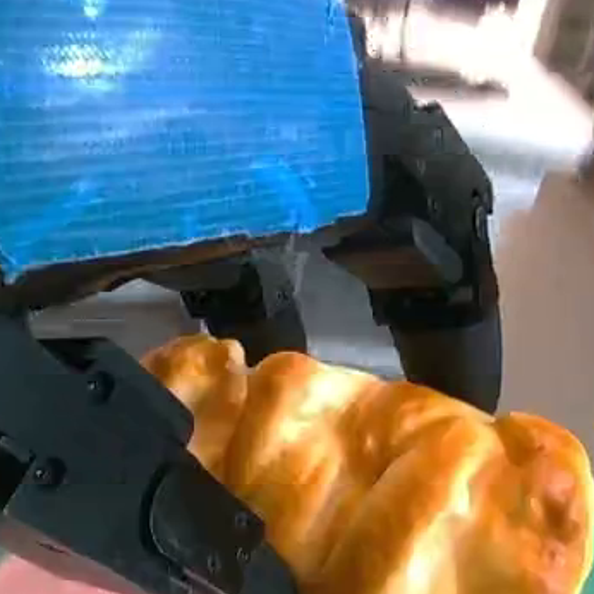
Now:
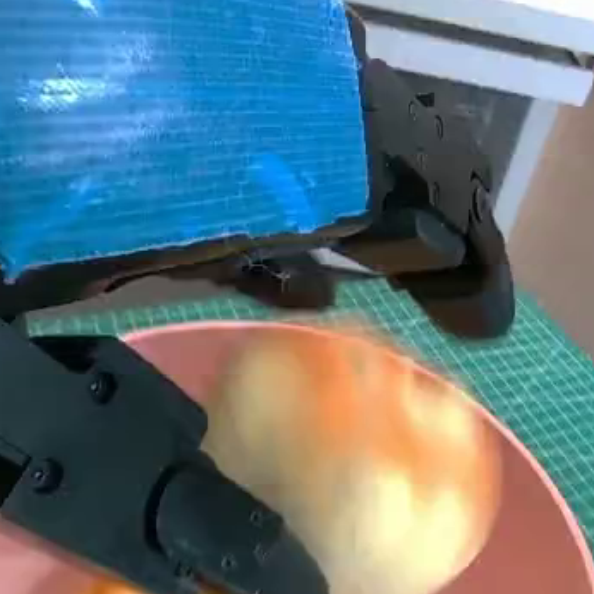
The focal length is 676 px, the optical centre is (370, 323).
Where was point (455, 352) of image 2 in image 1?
hidden
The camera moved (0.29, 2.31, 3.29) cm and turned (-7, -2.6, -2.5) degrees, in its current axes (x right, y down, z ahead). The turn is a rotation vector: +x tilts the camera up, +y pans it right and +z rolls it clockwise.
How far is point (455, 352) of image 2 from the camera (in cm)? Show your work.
Same point in image 1: hidden, so can't triangulate
Depth by eye ≈ 42.7 cm
